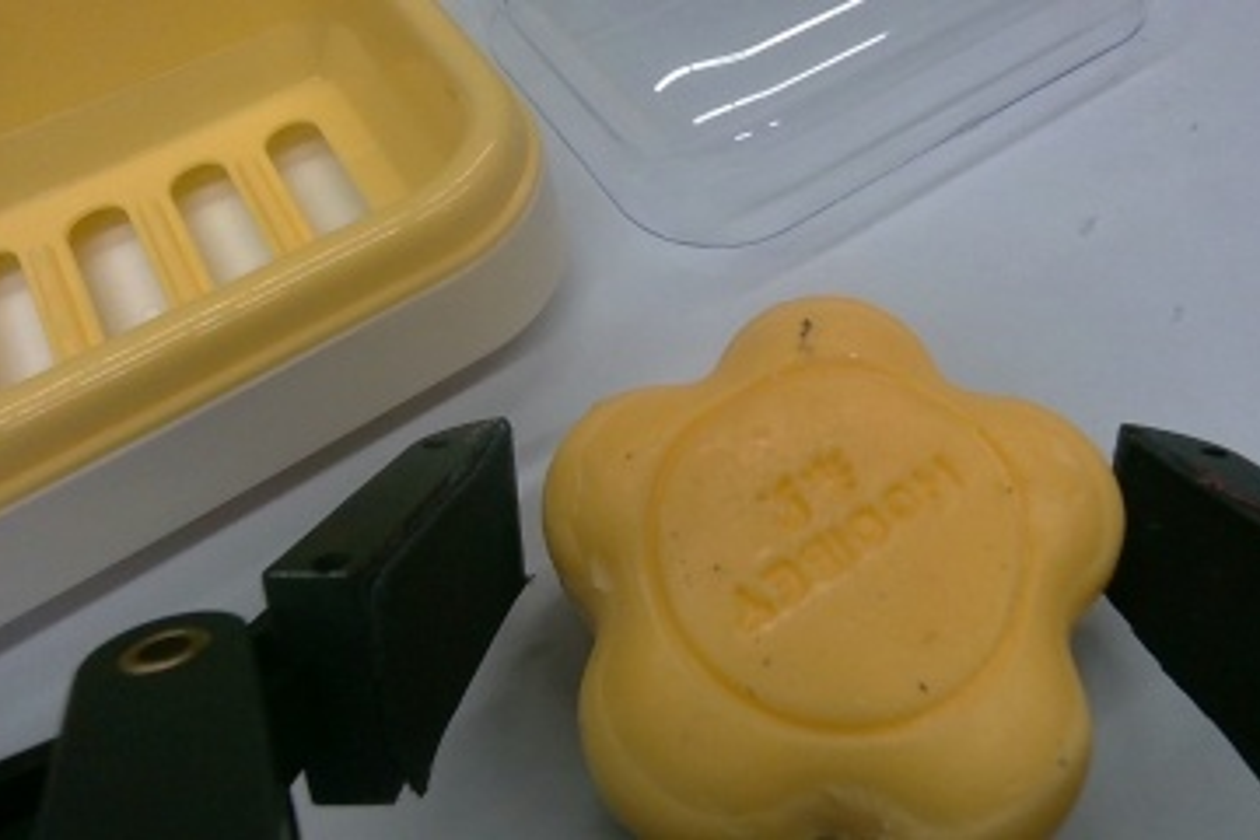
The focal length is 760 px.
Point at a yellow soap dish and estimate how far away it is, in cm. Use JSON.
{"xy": [274, 215], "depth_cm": 13.1}
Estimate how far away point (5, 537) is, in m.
0.09
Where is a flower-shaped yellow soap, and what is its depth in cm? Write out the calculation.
Position in the image: (834, 523)
Edge pixels: (558, 568), (1111, 568)
Span in the image = 1111 − 558 = 553 px
Physical span ≈ 5.5 cm
Depth = focal length × physical span ÷ span in the image = 760 × 5.5 ÷ 553 = 7.6 cm
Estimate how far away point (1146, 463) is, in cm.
8.2
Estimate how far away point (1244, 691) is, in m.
0.07
